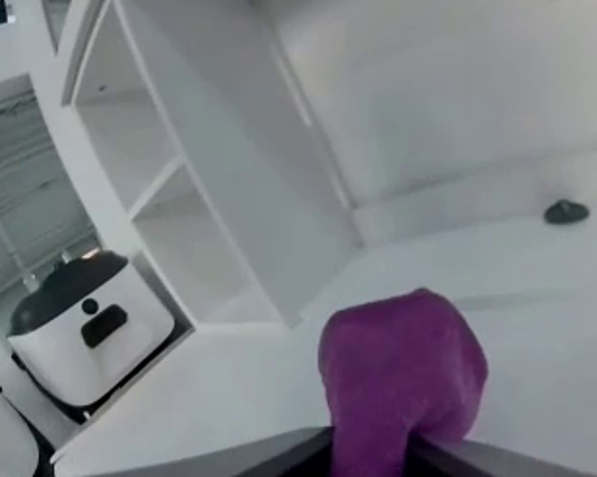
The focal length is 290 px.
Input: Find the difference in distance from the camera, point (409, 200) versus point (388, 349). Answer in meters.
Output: ~0.338 metres.
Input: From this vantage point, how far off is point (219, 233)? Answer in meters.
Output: ~0.633 metres.
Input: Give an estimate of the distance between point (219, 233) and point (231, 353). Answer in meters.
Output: ~0.298 metres.
